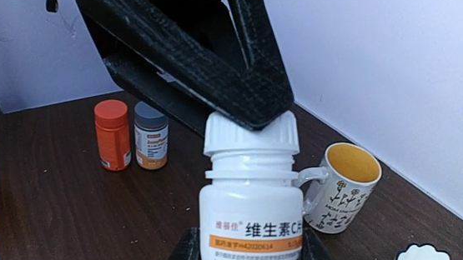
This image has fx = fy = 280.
Horizontal centring check: should the orange bottle at [112, 121] move left or right, with the camera held still?
right
With fingertips that can travel 80 mm in a straight line, would the gripper fail to reach the white bottle at [250, 207]? (yes/no)
No.
The orange bottle at [112, 121] is where the white bottle at [250, 207] needs to go. Does it have to move closer to the camera or farther from the camera?
farther
